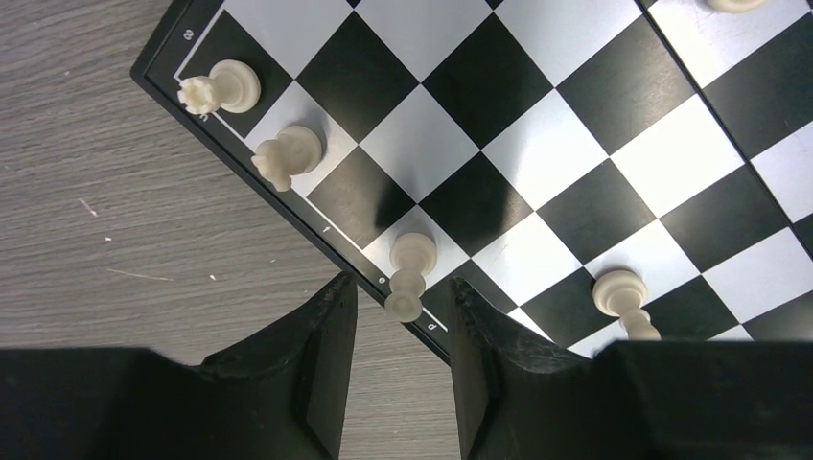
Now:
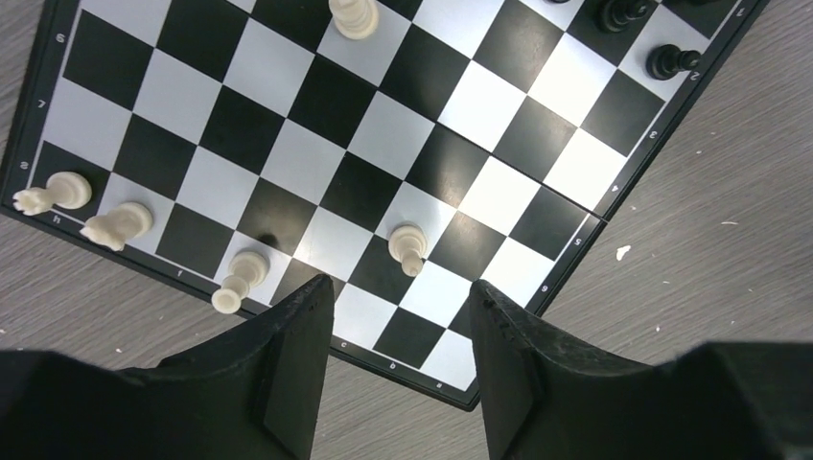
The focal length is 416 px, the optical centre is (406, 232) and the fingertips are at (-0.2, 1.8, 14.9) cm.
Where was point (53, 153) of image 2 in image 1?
[227, 30]
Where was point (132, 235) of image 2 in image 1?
[298, 173]
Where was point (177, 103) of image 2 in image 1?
[406, 19]
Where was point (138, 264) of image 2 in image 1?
[290, 210]
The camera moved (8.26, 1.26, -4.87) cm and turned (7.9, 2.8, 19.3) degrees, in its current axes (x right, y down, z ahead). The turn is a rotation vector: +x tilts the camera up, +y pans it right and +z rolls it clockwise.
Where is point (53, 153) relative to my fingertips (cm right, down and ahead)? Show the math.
In image 1: (227, 30)
Lens distortion: small
With the camera's turn undone = (227, 30) rotated by (-7.9, -2.8, -19.3) degrees = (165, 162)
Disparity in x = 165 - 53 = 112 px
Pixels from centre = 165 - 406 = -241 px
Depth = (focal length × move right - pixels from centre × move ahead) / disparity = (416 × 8.26 - (-241) × (-4.87)) / 112 = (3436.16 - 1173.67) / 112 = 2262.49 / 112 = 20.2 cm
Right of the camera ≈ -17.4 cm
Down from the camera ≈ -3.9 cm
From the fingertips = (right, down, depth) - fingertips = (-17.4, -3.9, 20.2) - (-0.2, 1.8, 14.9) = (-17.2, -5.7, 5.3) cm
If I closed now, would that point be between the fingertips? no
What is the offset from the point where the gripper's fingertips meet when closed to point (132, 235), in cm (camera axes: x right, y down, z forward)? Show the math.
In image 1: (298, 173)
Lens distortion: small
With the camera's turn undone = (298, 173) rotated by (-7.9, -2.8, -19.3) degrees = (273, 272)
Disparity in x = 273 - 132 = 141 px
Pixels from centre = 273 - 406 = -133 px
Depth = (focal length × move right - pixels from centre × move ahead) / disparity = (416 × 8.26 - (-133) × (-4.87)) / 141 = (3436.16 - 647.71) / 141 = 2788.45 / 141 = 19.8 cm
Right of the camera ≈ -13.2 cm
Down from the camera ≈ 0.1 cm
From the fingertips = (right, down, depth) - fingertips = (-13.2, 0.1, 19.8) - (-0.2, 1.8, 14.9) = (-13.0, -1.7, 4.9) cm
If I closed now, would that point be between the fingertips? no
